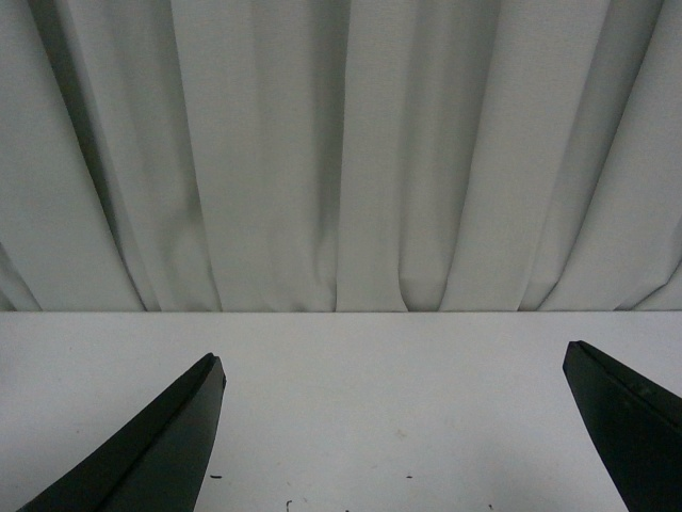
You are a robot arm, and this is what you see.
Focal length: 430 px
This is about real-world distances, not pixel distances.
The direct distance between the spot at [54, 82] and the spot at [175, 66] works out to 10.5 cm.
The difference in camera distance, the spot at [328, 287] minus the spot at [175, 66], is 13.3 cm.
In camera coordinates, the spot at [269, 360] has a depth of 45.4 cm.
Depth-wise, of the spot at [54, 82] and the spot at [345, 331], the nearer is the spot at [54, 82].
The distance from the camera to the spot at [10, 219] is 43.6 cm.
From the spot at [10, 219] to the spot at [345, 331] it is 37.5 cm.
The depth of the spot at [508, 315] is 50.9 cm.
